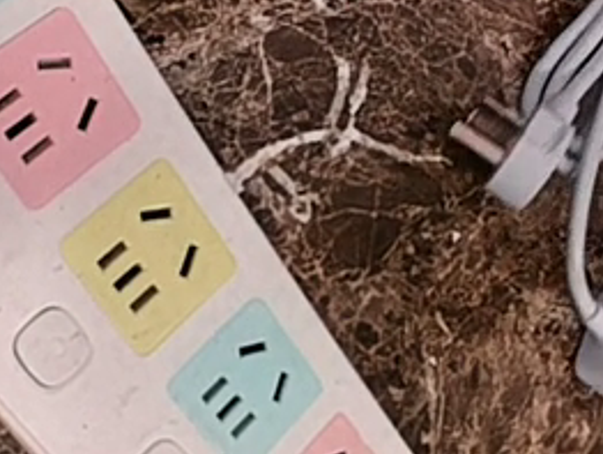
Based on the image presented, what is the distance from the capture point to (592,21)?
299 mm

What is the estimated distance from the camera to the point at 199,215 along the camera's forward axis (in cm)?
18.7

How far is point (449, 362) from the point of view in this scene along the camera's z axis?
0.277 meters

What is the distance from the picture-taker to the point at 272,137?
235 millimetres

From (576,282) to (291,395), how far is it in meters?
0.148

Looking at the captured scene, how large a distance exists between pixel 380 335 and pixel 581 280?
9.3 centimetres

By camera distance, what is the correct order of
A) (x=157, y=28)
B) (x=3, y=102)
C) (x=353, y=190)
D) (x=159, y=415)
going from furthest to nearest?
(x=353, y=190), (x=157, y=28), (x=159, y=415), (x=3, y=102)

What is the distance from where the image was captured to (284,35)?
0.237 metres

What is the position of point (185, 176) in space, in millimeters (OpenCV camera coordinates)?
(-27, -12, 185)

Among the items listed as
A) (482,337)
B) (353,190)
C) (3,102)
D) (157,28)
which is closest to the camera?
(3,102)

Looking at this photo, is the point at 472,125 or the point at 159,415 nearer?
the point at 159,415

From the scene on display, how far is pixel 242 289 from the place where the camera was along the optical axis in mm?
194

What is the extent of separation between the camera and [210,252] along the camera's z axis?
0.620 ft

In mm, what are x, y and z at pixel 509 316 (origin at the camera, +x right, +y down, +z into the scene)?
(80, 34, 295)

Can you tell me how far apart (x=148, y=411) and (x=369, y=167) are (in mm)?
115

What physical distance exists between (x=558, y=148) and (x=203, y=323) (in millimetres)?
152

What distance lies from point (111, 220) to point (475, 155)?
146 millimetres

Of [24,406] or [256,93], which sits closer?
[24,406]

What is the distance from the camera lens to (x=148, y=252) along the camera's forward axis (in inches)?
7.07

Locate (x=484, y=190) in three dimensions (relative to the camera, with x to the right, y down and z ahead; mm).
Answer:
(67, -14, 286)

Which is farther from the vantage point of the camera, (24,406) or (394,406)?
(394,406)

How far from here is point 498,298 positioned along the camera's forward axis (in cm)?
29.1

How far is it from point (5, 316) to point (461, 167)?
175 mm
